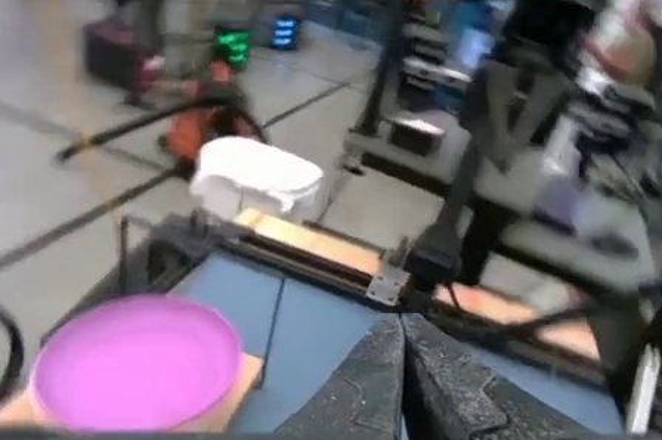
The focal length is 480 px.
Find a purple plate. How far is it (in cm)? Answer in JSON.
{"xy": [136, 362], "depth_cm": 52.0}
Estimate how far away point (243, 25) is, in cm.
386.9
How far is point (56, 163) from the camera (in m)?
2.481
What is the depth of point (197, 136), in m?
2.683
